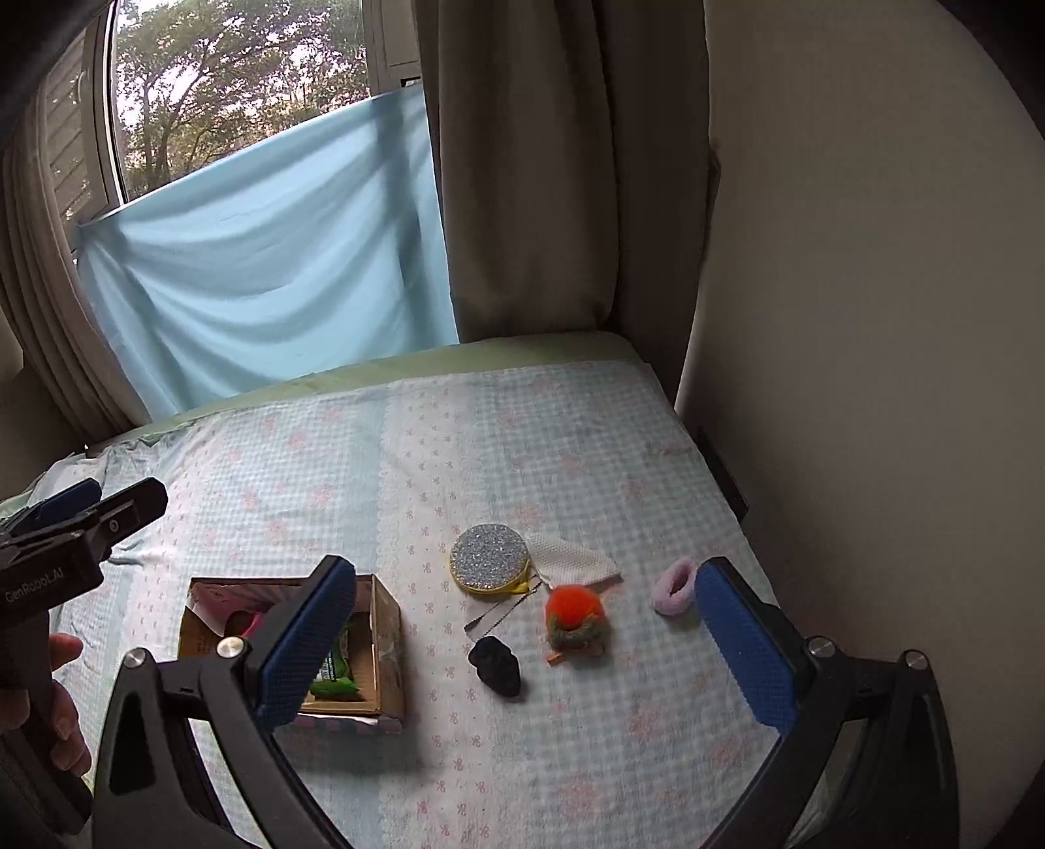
Operator: Would a finger opening of 60 millimetres be too small for the glittery round sponge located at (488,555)? (yes/no)
Robot: yes
Operator: I need the cardboard box located at (375,640) at the orange pompom. Do I move it left or right in the picture?
Robot: right
Operator: What is the camera-frame offset (left/right, up/down, forward/back) of the orange pompom located at (571,603) relative to the glittery round sponge located at (488,555)?
Robot: right: 100 millimetres, down: 32 millimetres, back: 89 millimetres
